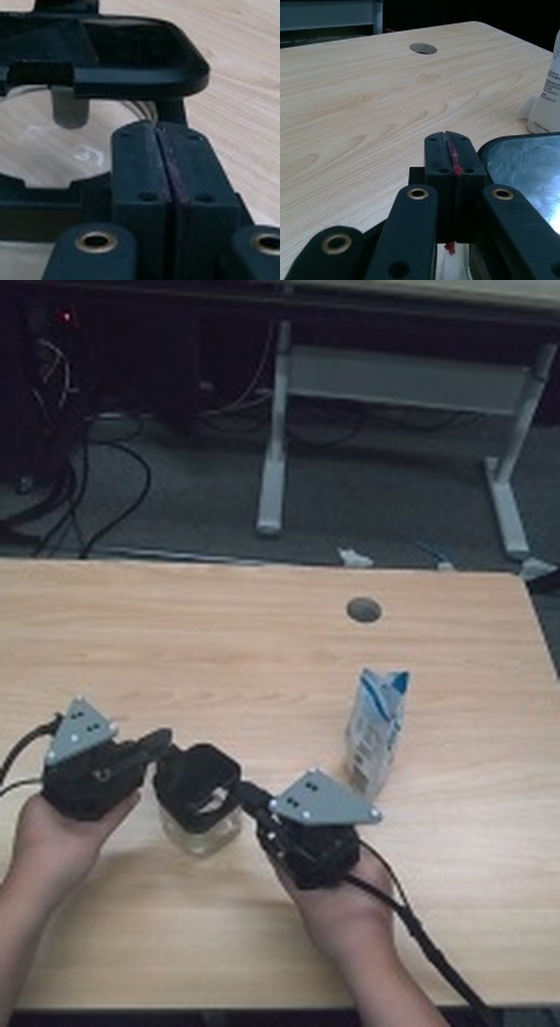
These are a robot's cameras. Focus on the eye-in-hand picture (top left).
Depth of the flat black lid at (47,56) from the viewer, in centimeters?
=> 13.8 cm
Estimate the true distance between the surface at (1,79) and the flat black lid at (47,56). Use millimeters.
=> 16 mm
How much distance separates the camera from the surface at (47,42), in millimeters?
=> 147 mm
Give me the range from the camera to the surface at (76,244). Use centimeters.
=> 7.2 cm
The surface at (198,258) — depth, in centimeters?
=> 7.9 cm
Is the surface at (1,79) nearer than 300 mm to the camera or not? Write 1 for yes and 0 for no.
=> 1
